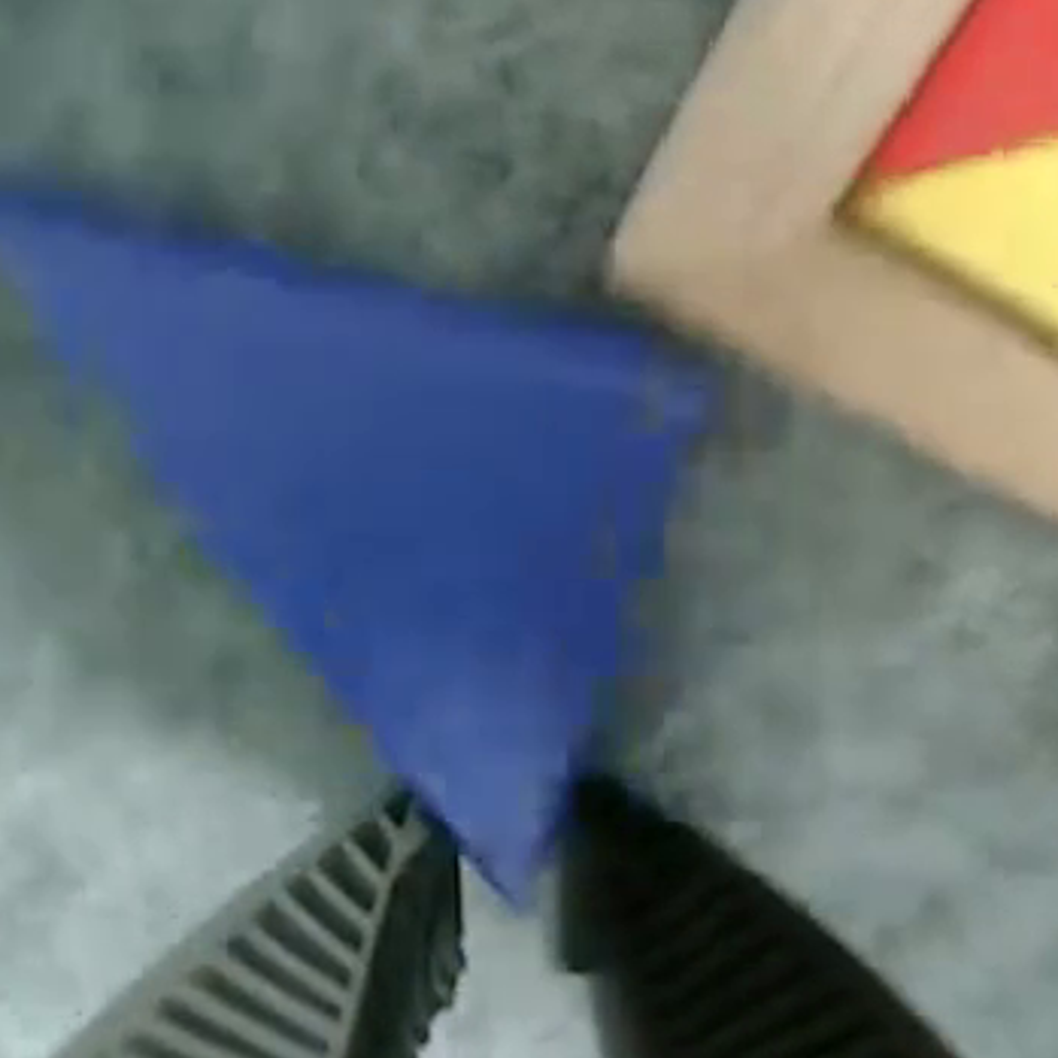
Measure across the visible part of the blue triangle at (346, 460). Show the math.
True size ≈ 2.9 cm
Opposite edges: (224, 565), (523, 312)
Apparent size = sqrt((523 - 224)^2 + (565 - 312)^2) = 392 px
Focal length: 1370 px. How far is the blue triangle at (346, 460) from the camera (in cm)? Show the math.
Depth = focal length * true size / apparent size = 1370 * 2.9 / 392 = 10.1 cm
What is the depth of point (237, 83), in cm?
9.3
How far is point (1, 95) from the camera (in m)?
0.092
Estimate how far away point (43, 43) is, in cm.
9.1
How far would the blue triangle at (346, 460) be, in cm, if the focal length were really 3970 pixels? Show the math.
Depth = focal length * true size / apparent size = 3970 * 2.9 / 392 = 29.4 cm
